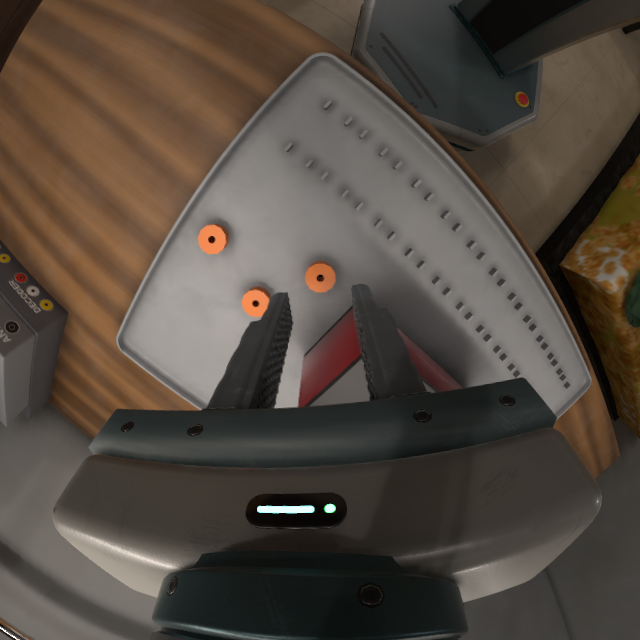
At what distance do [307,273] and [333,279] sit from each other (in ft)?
0.074

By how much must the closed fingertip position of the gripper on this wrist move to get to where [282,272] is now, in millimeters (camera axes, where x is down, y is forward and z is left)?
(-32, 62, 34)

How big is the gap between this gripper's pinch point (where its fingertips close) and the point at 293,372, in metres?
0.127

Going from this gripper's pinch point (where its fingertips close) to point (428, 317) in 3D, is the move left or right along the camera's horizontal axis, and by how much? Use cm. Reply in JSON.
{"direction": "right", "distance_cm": 10.4}

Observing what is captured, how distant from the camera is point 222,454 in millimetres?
65

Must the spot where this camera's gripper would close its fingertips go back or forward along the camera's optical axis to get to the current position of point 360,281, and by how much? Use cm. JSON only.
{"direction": "forward", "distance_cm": 6.5}

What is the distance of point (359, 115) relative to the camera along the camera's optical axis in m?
0.213

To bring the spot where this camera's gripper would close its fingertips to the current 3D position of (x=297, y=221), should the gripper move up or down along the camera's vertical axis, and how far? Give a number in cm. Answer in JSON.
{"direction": "up", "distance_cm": 7.3}

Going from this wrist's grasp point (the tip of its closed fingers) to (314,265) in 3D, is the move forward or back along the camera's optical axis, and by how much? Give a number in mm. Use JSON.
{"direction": "forward", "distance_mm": 45}

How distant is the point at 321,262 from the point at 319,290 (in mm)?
24

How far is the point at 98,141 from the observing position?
0.215m

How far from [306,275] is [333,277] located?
0.023 metres

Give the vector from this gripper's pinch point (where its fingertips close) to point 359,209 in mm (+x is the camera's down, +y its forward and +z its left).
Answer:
(-80, 30, -31)

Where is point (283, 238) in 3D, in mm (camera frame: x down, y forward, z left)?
(-70, 257, 31)

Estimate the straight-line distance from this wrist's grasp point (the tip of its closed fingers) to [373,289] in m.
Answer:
0.084

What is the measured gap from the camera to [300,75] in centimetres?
19.5

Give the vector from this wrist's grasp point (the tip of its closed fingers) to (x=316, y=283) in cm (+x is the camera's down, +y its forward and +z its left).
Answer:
(-2.1, 5.1, 0.4)

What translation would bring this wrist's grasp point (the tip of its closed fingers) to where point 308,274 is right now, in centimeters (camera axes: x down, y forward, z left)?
(-2.8, 4.8, 1.1)

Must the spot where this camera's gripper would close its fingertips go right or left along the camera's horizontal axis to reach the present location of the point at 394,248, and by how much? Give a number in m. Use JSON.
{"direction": "right", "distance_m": 0.064}

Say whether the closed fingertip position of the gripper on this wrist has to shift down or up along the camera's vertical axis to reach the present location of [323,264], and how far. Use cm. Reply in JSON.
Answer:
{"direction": "up", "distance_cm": 3.6}
